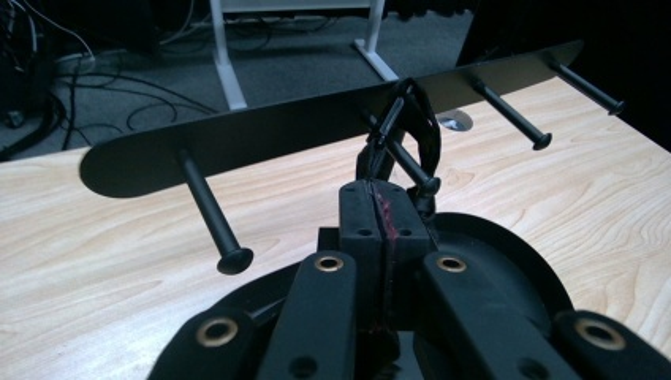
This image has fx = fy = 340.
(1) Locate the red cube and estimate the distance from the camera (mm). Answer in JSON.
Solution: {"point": null, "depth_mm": null}
(2) Give a pixel on a rack, and its distance along the optical axis in mm. Answer in JSON.
Solution: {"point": [317, 132], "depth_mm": 124}
(3) Can you tell how far point (442,59) is from the camera? I need it in mm. Answer in JSON.
Solution: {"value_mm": 1821}
